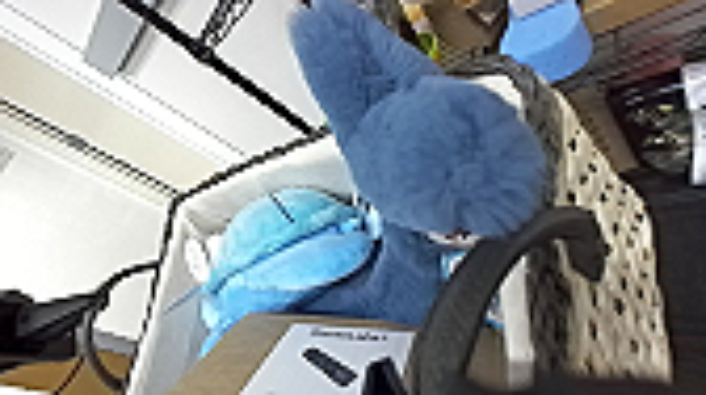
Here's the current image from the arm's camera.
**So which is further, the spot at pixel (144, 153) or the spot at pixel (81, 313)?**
the spot at pixel (144, 153)

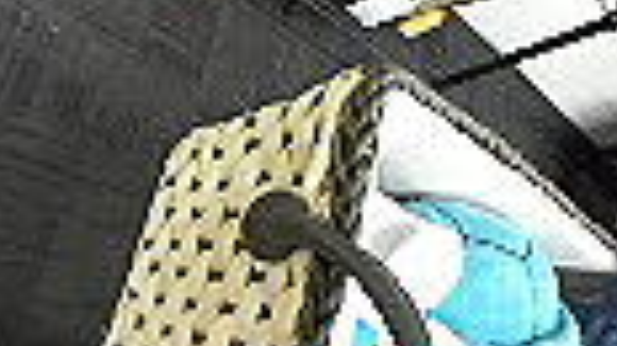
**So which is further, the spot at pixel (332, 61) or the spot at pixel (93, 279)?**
the spot at pixel (332, 61)

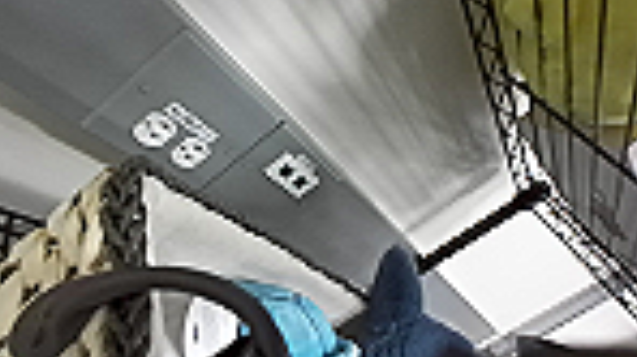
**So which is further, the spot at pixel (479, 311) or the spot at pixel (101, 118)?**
the spot at pixel (479, 311)

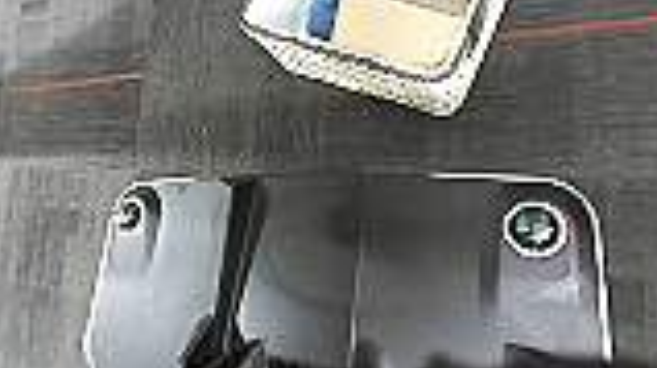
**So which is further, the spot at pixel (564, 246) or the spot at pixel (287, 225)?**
the spot at pixel (287, 225)

